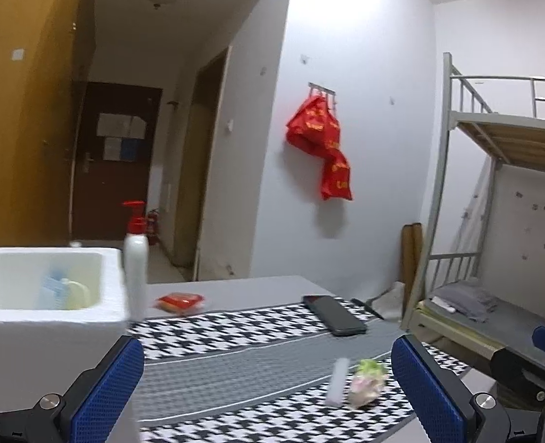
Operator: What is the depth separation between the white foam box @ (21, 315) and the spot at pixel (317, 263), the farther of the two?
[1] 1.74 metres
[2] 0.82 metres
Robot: 1
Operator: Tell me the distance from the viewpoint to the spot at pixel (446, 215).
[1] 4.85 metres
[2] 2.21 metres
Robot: 2
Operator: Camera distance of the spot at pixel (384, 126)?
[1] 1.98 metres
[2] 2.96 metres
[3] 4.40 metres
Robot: 1
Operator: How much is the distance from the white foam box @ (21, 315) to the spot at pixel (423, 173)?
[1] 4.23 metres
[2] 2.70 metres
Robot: 2
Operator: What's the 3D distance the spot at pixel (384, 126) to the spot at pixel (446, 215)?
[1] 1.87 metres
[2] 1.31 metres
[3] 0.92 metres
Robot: 3
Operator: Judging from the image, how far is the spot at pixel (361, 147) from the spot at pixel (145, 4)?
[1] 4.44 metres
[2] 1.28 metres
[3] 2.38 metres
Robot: 3
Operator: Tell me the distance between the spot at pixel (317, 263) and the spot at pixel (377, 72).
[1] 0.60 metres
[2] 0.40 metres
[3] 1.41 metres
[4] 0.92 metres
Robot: 3
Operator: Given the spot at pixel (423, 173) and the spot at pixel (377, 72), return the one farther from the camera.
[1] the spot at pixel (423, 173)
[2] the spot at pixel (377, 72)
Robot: 1
